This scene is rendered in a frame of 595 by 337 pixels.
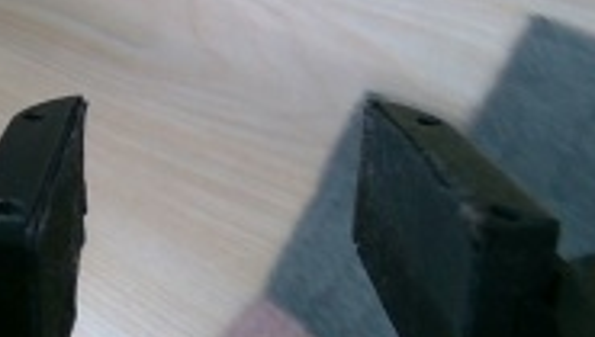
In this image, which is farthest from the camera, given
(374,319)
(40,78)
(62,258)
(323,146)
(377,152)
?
(40,78)

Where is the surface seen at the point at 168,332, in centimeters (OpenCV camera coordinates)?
(-3.9, 4.9, 21.0)

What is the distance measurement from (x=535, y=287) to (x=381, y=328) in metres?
0.112

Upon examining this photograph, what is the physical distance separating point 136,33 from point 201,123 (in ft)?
0.140

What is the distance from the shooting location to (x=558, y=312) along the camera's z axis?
7.5cm

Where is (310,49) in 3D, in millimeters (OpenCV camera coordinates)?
(3, -37, 218)

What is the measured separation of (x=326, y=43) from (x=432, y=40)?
0.030 meters

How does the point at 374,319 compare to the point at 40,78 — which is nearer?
the point at 374,319

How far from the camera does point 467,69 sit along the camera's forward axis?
8.11 inches

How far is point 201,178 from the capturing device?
0.715 ft

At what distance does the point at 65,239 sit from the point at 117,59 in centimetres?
16.5

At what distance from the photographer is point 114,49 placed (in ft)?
0.774

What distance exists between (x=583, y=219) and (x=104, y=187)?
0.445 ft

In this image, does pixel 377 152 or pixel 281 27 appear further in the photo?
pixel 281 27

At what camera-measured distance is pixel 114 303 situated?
216mm

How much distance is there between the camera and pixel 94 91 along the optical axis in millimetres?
234

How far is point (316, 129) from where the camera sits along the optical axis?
21.3 cm

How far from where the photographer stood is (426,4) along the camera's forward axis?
213mm

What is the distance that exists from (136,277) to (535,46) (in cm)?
13.0

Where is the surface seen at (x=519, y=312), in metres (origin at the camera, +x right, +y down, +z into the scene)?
(0.021, 0.014, 0.077)

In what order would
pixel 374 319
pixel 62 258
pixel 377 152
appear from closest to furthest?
1. pixel 62 258
2. pixel 377 152
3. pixel 374 319

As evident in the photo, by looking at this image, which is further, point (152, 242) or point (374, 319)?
point (152, 242)

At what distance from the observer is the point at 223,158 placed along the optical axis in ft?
0.714
